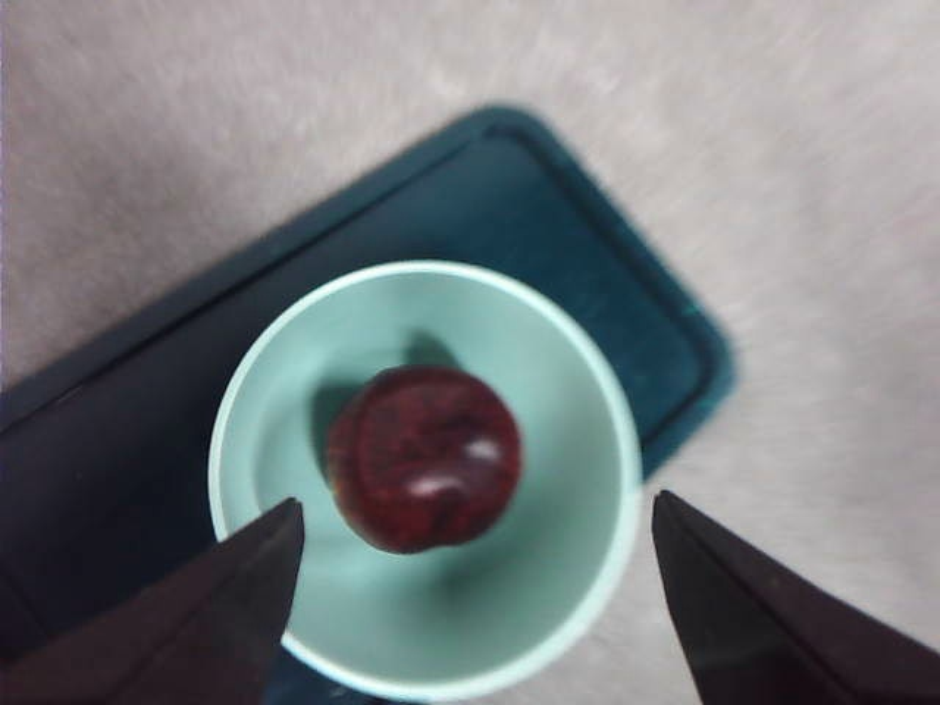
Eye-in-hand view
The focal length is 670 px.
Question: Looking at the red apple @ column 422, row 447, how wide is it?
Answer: 5.7 cm

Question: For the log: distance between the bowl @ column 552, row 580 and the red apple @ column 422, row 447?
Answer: 6.0 cm

